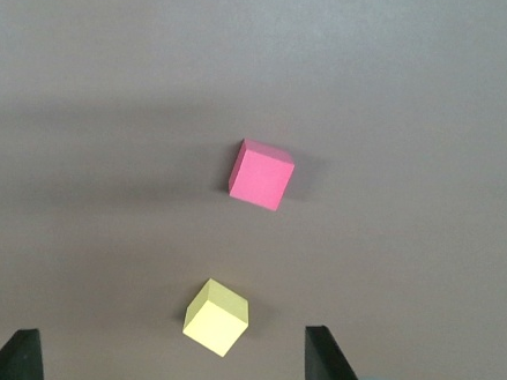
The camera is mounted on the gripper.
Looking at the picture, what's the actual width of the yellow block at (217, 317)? 76 mm wide.
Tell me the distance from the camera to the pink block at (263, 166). About 513 mm.
